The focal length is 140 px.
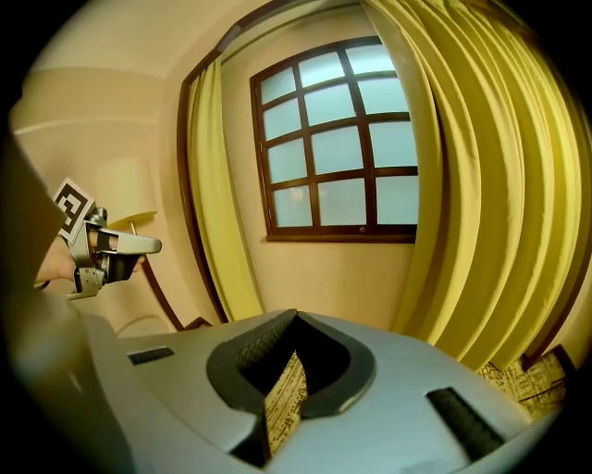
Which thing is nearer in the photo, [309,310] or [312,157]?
[312,157]

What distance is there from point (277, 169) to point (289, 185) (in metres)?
0.121

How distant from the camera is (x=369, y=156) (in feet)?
1.686

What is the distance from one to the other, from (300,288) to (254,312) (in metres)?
0.423

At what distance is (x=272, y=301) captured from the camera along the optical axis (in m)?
1.021

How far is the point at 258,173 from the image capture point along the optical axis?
756mm

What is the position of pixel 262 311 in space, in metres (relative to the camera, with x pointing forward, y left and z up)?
(1.021, 0.281, -0.599)

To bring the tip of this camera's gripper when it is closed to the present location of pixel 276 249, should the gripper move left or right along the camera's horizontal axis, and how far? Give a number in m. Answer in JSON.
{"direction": "left", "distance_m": 0.124}

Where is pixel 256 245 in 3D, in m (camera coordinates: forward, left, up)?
(0.919, 0.274, -0.062)

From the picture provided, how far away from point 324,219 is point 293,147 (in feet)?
1.324

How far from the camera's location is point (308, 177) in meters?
0.658

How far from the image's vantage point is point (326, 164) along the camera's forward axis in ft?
1.983

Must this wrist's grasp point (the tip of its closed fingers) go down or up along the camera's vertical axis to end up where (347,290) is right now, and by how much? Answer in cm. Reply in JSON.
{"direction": "down", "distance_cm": 24.4}

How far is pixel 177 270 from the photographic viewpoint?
1046mm

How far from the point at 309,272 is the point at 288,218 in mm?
333

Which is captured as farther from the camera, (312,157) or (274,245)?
(274,245)

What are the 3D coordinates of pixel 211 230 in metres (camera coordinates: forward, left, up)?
(0.650, 0.441, 0.034)

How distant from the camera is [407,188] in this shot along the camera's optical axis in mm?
483

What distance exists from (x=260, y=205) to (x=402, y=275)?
85.8 centimetres

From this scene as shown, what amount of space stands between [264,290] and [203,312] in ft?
2.771

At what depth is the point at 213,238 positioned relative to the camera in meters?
0.663

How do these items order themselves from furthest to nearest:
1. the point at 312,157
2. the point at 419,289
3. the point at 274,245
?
the point at 274,245 > the point at 312,157 > the point at 419,289

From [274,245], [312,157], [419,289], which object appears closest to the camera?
[419,289]

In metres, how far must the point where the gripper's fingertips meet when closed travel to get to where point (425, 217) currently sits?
0.547

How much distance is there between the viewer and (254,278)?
1.028m

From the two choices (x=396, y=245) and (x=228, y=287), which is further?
(x=228, y=287)

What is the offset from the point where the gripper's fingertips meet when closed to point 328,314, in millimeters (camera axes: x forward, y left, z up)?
(718, -211, -450)
